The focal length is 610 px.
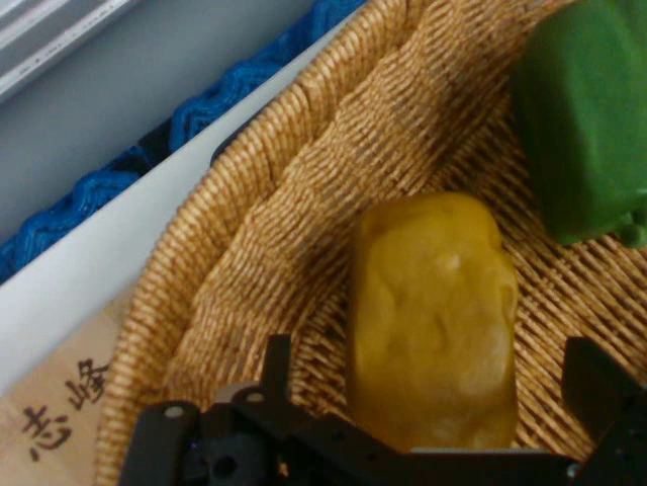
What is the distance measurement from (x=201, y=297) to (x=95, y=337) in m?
0.07

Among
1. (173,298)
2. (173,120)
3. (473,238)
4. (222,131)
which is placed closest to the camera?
(173,298)

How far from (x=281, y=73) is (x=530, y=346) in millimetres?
151

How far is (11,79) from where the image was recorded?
0.36 m

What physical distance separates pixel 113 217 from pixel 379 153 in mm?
110

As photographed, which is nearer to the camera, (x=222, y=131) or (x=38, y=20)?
(x=222, y=131)

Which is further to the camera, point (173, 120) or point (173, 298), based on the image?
point (173, 120)

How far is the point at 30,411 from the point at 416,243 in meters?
0.16

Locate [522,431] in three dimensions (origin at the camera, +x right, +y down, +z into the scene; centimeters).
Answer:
(7.1, 6.8, 22.3)

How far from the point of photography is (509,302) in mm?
186

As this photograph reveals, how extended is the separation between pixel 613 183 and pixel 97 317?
187 millimetres

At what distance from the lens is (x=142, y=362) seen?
16.2 cm

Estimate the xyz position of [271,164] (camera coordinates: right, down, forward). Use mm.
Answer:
(-16, -23, 184)

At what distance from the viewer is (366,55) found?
0.630ft

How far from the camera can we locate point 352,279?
199 millimetres

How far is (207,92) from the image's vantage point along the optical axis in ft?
1.69

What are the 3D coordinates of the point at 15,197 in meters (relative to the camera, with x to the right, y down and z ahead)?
(-0.229, -0.033, 0.459)

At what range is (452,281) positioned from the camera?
18.6cm

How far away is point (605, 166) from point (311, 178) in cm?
9.2

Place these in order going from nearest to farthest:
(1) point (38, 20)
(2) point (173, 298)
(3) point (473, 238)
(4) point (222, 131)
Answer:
(2) point (173, 298)
(3) point (473, 238)
(4) point (222, 131)
(1) point (38, 20)

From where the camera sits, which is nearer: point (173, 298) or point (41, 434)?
point (173, 298)

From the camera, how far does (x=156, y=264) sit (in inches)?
6.45

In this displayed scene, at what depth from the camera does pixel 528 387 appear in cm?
22.7
